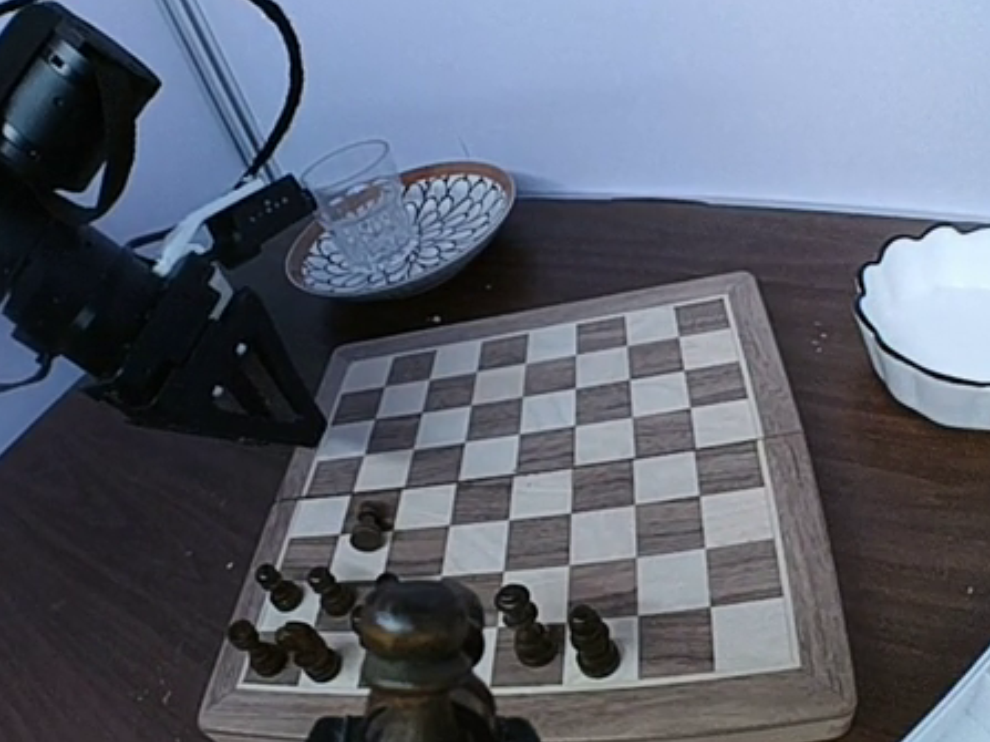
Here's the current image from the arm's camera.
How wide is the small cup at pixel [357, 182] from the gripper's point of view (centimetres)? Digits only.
7.1
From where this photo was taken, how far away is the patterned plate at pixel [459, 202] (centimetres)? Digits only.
66.5
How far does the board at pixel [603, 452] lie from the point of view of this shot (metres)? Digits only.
0.366
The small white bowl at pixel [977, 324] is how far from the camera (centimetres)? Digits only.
34.4
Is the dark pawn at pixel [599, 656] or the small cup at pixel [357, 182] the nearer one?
dark pawn
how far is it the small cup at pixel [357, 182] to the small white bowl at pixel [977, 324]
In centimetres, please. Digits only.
45.4
